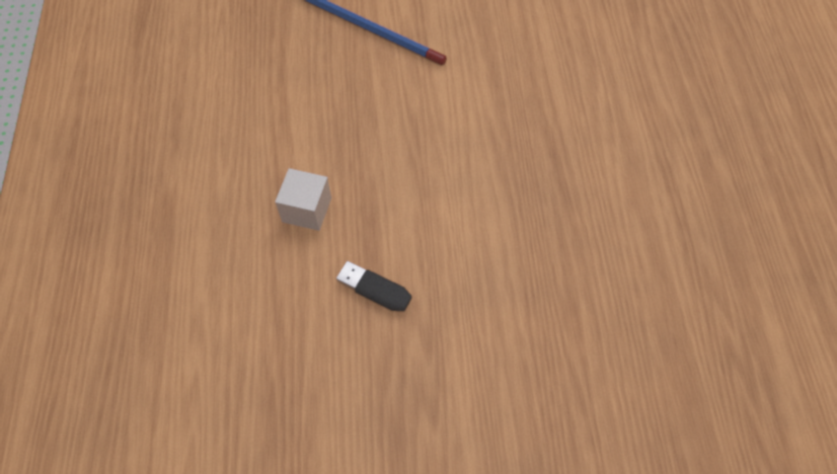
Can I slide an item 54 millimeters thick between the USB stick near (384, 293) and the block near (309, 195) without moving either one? No
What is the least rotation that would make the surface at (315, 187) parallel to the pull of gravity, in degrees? 90 deg
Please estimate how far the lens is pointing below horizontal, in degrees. 62 deg
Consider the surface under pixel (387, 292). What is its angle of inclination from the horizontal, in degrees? 1 deg
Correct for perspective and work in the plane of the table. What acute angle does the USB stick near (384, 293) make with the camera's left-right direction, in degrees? 28 deg
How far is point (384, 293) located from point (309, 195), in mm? 69 millimeters
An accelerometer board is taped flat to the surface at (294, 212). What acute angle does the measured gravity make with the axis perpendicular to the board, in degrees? 90 deg
